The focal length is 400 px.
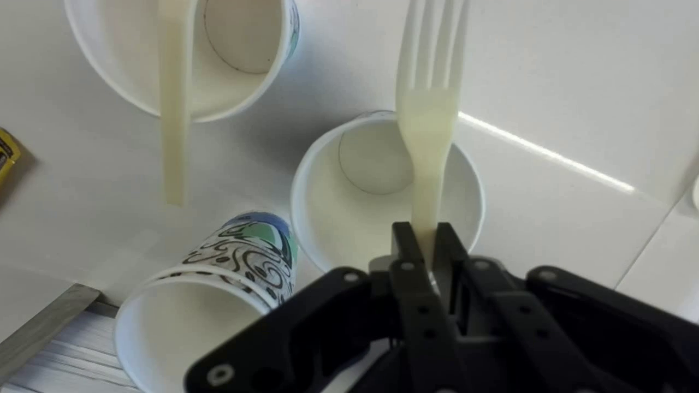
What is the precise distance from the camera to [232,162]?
0.969ft

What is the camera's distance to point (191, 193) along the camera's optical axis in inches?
12.01

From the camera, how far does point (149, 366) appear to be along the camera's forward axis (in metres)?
0.21

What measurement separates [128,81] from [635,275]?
0.36 meters

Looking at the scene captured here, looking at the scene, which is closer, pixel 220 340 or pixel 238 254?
pixel 238 254

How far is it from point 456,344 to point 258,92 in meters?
0.12

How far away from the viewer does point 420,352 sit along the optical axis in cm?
8.2

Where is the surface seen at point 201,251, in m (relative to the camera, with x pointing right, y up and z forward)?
(-0.082, -0.029, 0.218)

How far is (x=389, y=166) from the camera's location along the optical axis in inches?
11.00

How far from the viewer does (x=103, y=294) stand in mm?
341

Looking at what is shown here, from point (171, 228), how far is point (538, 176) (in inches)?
11.05

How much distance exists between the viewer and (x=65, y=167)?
30.2 cm

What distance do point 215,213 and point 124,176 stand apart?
7.2cm

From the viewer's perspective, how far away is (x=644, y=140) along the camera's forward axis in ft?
0.90

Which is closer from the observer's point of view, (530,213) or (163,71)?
(163,71)

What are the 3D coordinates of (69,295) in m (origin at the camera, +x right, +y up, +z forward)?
(-0.228, -0.077, 0.323)

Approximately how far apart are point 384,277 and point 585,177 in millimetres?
223

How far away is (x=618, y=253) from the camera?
0.999ft

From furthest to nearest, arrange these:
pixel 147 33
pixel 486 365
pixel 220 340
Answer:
pixel 220 340, pixel 147 33, pixel 486 365

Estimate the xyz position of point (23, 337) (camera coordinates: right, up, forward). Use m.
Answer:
(-0.227, -0.095, 0.276)

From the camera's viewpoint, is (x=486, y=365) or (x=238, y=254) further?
(x=238, y=254)

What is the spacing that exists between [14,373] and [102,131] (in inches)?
6.56

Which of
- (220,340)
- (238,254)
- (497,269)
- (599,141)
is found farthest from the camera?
(599,141)
